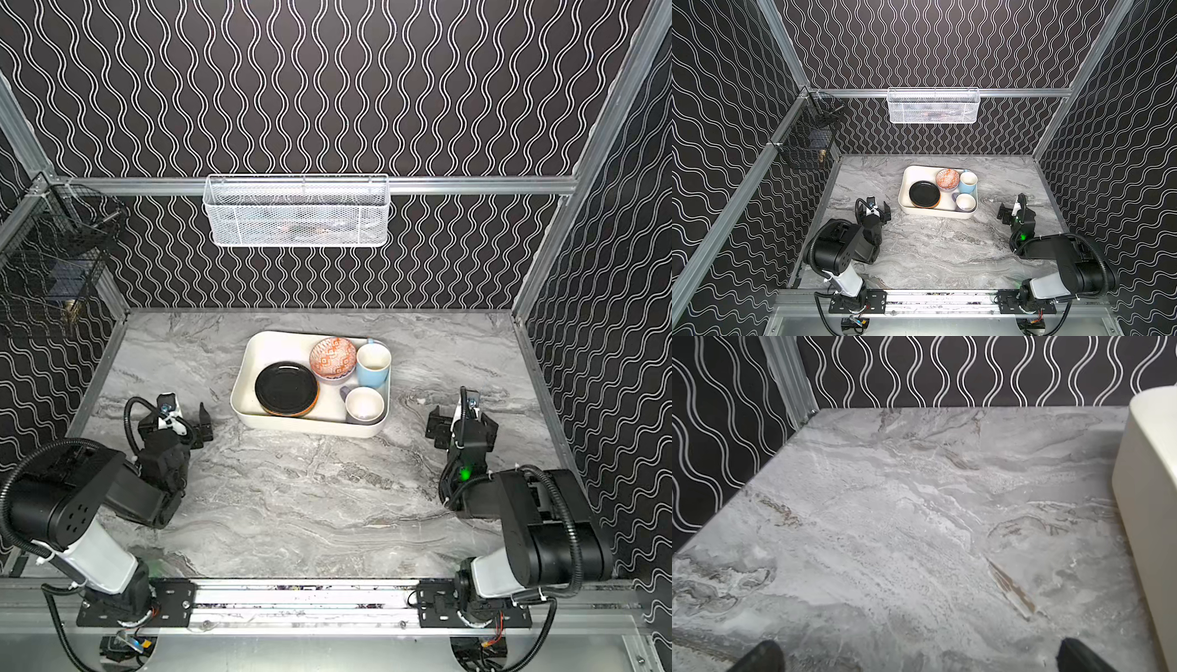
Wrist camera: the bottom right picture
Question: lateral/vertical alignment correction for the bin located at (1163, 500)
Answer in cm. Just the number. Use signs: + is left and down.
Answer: -13.9, -1.1

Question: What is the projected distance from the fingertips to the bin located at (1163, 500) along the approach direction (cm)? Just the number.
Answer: 8.1

